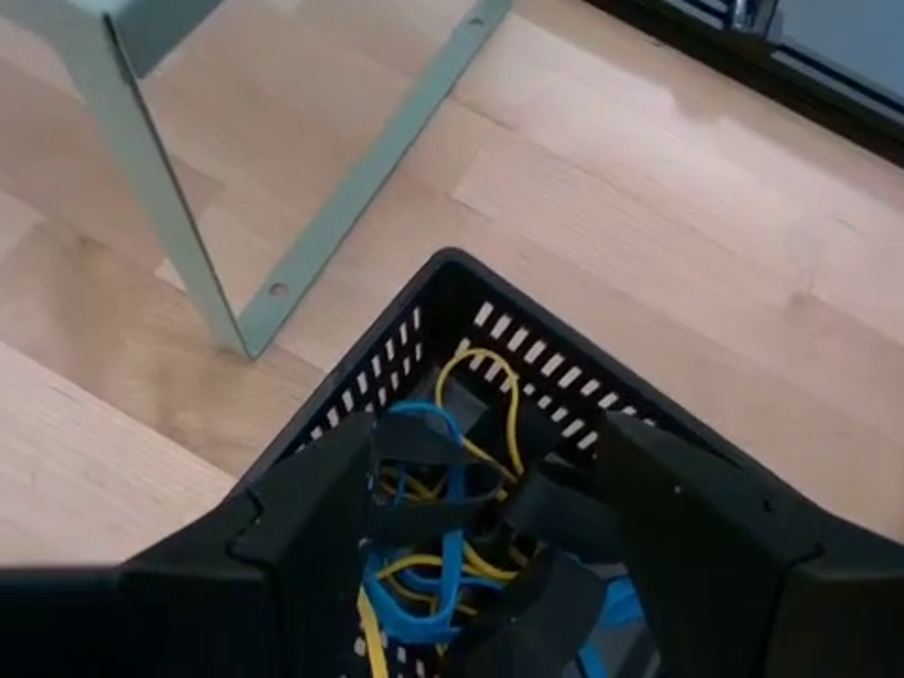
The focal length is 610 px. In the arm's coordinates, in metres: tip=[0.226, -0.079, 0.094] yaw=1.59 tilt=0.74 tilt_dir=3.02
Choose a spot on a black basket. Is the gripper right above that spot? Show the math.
Black basket: at (460, 309)
Where the gripper would land: (438, 496)
Gap right in the picture ≈ 0.007 m
Gap up in the picture ≈ 0.060 m
Picture right, in the arm's axes = (cos(yaw), sin(yaw)) = (cos(1.59), sin(1.59)) = (-0.019, 1.000)
Picture up, in the arm's axes = (-sin(yaw), cos(yaw)) = (-1.000, -0.019)
Move = gap right * picture right + gap up * picture up = 0.007 * (-0.019, 1.000) + 0.060 * (-1.000, -0.019) = (-0.060, 0.006) m
Goal = tip + move = (0.226, -0.079) + (-0.060, 0.006) = (0.166, -0.073) m
Length of the move = sqrt((-0.060)^2 + 0.006^2) = 0.060 m
Lined up (within 0.02 m)? 0.060 >= 0.02, so no
